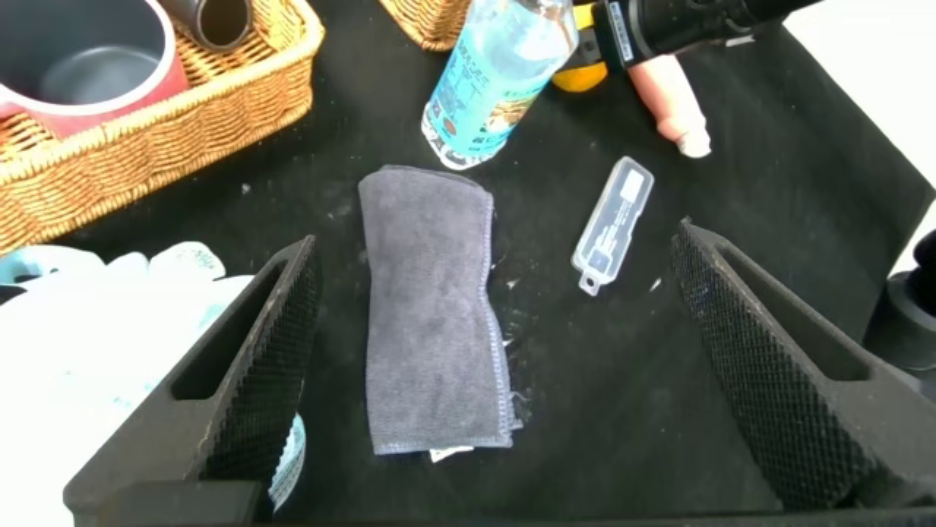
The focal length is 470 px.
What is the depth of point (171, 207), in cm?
29.0
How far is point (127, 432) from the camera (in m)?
0.069
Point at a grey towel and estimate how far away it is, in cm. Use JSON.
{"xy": [440, 407], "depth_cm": 27.7}
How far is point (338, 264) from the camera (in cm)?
31.1
